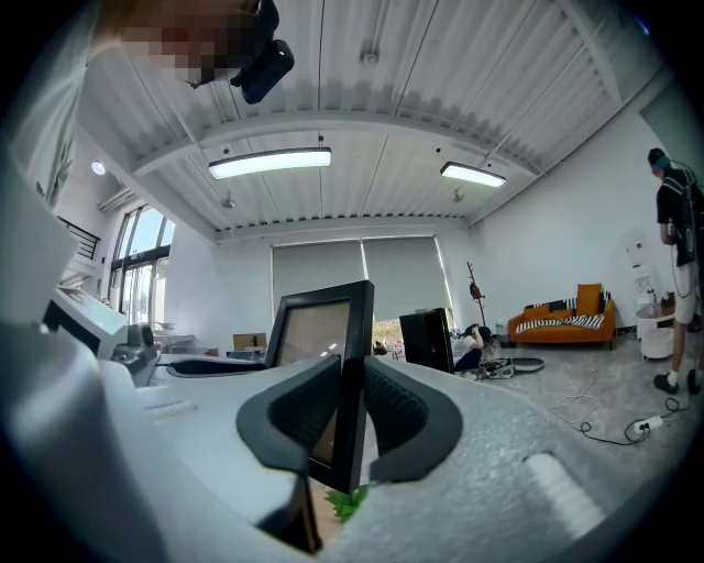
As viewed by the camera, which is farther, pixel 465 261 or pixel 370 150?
pixel 465 261

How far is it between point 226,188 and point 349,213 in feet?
6.167

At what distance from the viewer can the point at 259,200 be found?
2015 millimetres

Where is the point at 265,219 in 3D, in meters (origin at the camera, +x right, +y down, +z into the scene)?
(-1.445, -0.926, 2.482)

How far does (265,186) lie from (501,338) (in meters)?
4.370

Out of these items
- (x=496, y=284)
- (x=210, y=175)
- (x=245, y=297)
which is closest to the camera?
(x=210, y=175)

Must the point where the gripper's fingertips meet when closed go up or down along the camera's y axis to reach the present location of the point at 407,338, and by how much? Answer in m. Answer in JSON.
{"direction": "down", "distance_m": 0.673}

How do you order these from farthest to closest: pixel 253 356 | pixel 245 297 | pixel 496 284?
pixel 496 284 → pixel 245 297 → pixel 253 356

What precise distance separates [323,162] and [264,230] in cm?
182.9

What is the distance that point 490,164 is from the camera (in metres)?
1.631

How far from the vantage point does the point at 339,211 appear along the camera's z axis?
103.22 inches

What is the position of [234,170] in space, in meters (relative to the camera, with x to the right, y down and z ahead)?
(-1.036, -0.916, 1.126)

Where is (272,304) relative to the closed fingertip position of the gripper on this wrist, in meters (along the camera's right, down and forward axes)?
(-1.309, 0.419, 2.417)

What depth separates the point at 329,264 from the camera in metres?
2.888

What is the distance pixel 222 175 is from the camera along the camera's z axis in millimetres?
1127

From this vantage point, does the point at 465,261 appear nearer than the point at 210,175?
No

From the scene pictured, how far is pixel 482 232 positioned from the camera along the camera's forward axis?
2974mm

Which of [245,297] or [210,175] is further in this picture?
[245,297]

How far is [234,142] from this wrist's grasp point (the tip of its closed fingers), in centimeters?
200.9

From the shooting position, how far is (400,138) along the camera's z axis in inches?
54.65

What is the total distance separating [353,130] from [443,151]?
1.171 metres

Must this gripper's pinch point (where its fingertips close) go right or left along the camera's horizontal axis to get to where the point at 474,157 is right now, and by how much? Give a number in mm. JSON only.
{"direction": "right", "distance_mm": 1577}

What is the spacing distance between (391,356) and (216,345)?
2.889 meters

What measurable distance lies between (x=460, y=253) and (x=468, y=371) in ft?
7.634

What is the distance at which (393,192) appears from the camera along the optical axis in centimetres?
229.0

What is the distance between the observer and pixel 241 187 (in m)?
1.694

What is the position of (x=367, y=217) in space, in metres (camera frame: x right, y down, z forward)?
(0.273, -1.050, 2.887)
